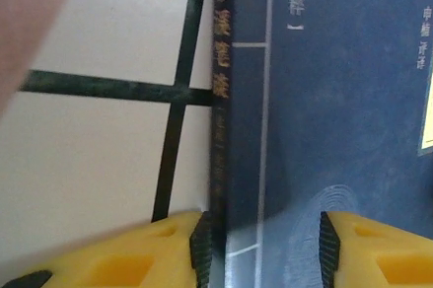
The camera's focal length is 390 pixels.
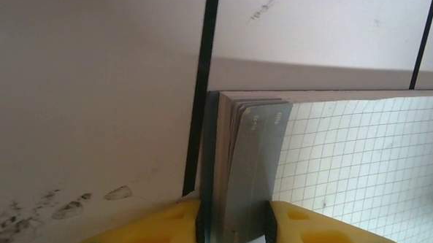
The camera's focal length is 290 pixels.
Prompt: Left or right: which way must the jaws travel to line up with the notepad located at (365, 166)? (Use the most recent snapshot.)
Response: For the notepad located at (365, 166), it's right.

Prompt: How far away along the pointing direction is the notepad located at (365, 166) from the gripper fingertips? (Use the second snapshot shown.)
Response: I'd say 24 mm.

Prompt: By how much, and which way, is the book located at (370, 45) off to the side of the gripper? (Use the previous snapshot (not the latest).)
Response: I'd say 30 mm to the right.

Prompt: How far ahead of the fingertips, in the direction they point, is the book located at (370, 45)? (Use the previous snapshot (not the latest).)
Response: Roughly 35 mm ahead of the tips.

